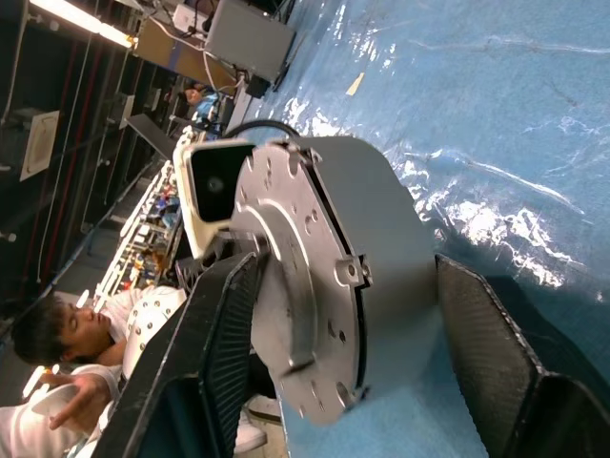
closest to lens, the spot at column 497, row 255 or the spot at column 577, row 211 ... The spot at column 577, row 211
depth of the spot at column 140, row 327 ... 0.276 m
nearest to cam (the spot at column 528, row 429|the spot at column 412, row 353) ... The spot at column 528, row 429
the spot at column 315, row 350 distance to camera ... 0.110 m
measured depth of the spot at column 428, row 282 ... 0.095 m
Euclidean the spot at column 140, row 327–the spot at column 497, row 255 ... 0.242 m
